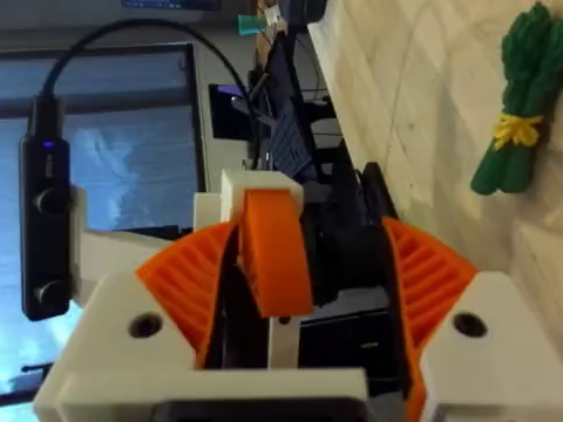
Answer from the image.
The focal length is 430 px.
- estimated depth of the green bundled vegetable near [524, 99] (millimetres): 212
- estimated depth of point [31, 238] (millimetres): 269
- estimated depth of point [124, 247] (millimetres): 275
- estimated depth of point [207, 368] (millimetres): 107
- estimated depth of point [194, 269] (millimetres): 137
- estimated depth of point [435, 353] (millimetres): 121
